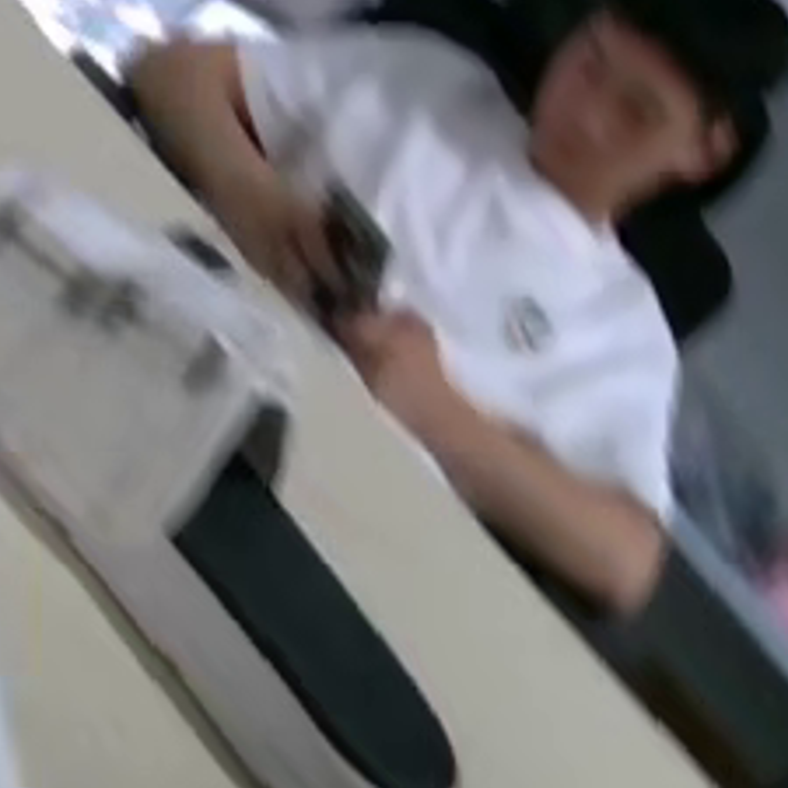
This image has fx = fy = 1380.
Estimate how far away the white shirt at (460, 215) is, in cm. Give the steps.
Real size ≈ 51.4 cm
Edges: (317, 37), (668, 473)
Size in the image = √((668 - 317)² + (473 - 37)²) = 560 px
Depth = focal length · real size / size in the image = 1380 · 51.4 / 560 = 126.7 cm
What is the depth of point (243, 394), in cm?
37.0
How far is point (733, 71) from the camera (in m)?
1.177
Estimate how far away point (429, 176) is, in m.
1.229
